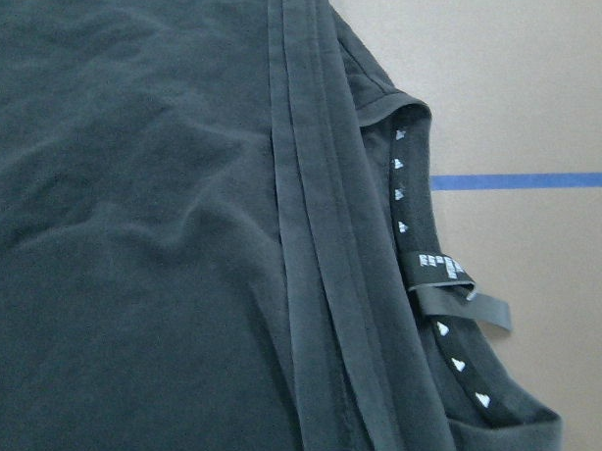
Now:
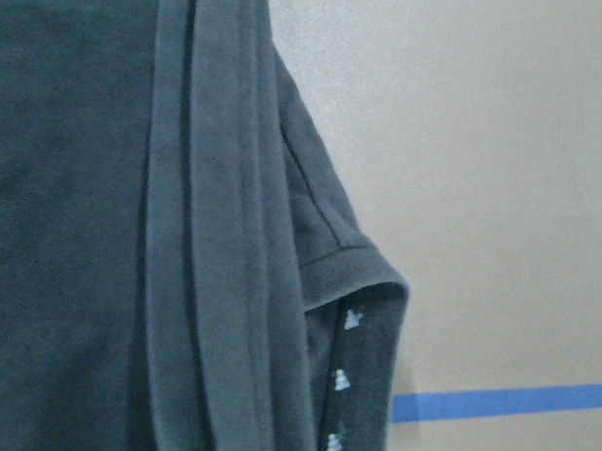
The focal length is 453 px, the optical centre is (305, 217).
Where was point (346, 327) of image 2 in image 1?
[397, 139]
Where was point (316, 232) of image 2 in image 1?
[370, 89]
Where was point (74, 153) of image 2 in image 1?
[239, 67]
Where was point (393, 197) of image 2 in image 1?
[417, 76]
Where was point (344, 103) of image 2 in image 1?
[379, 32]
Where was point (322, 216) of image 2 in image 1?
[372, 82]
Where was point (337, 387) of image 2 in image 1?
[396, 167]
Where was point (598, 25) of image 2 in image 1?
out of view
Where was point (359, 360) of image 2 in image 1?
[406, 151]
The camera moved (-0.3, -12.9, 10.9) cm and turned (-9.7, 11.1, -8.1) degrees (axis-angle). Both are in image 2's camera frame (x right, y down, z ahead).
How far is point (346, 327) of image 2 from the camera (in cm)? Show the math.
In image 1: (397, 139)
Lens distortion: small
Corrected for the turn = (397, 139) rotated by (9.7, -11.1, 8.1) degrees = (326, 68)
Shift in y = 68 − 327 = -259 px
Pixels from centre = 68 − 217 = -149 px
Depth = (focal length × move down − pixels from centre × move ahead) / shift = (453 × (-12.9) − (-149) × 10.9) / (-259) = (-5843.7 − (-1624.1)) / (-259) = -4219.6 / (-259) = 16.3 cm
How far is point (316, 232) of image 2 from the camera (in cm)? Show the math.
In image 1: (370, 89)
Lens distortion: small
Corrected for the turn = (370, 89) rotated by (9.7, -11.1, 8.1) degrees = (307, 9)
Shift in y = 9 − 232 = -223 px
Pixels from centre = 9 − 217 = -208 px
Depth = (focal length × move down − pixels from centre × move ahead) / shift = (453 × (-12.9) − (-208) × 10.9) / (-223) = (-5843.7 − (-2267.2)) / (-223) = -3576.5 / (-223) = 16.0 cm
